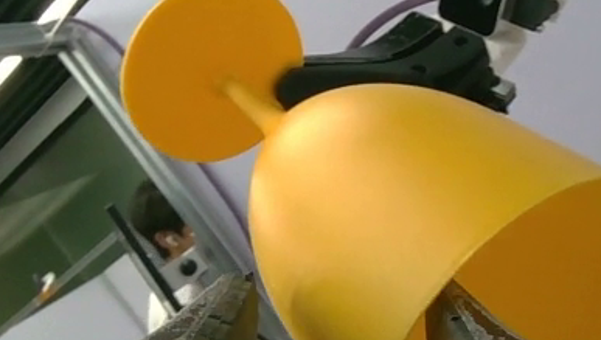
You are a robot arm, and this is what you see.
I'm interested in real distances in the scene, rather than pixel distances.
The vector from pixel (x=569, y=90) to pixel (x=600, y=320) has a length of 21.8 in.
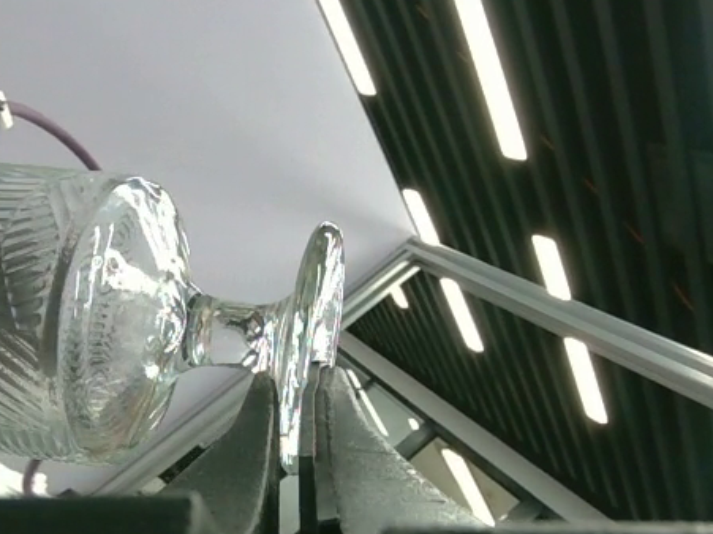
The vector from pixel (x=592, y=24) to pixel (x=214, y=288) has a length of 61.3 in.
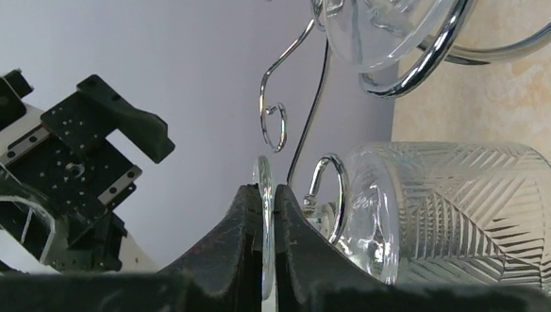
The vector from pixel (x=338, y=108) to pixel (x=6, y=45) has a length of 25.5 in.
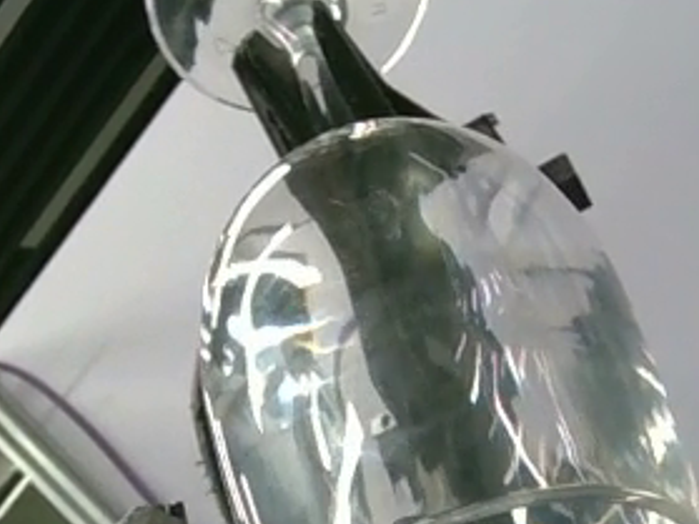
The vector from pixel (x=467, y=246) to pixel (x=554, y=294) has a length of 0.6 in.
